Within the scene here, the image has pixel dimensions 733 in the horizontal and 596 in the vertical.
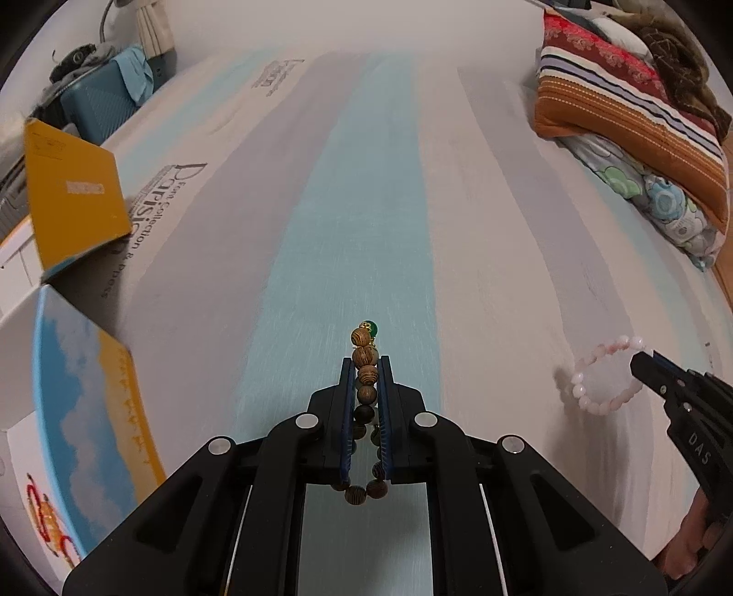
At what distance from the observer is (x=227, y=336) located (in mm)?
211

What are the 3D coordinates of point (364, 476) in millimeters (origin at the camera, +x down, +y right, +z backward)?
(118, 0, -165)

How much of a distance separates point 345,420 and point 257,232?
9.74 inches

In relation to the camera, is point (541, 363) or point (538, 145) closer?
point (541, 363)

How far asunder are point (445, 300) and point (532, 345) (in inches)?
3.72

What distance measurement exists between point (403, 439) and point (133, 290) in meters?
0.300

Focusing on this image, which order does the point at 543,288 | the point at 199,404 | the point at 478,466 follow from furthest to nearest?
the point at 543,288
the point at 199,404
the point at 478,466

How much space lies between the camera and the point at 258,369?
200 millimetres

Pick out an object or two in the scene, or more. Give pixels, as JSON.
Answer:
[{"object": "green bead", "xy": [371, 328]}]

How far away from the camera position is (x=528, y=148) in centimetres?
47.6

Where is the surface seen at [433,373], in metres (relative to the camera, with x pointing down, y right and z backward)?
(0.056, 0.054, -0.209)

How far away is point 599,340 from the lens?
233mm

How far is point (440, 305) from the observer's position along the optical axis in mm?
242

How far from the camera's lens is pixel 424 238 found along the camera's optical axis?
287mm

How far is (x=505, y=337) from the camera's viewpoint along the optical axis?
22.8 cm

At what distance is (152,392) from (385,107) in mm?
606

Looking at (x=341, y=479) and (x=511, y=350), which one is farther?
(x=511, y=350)

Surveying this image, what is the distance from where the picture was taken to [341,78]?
56.1 centimetres
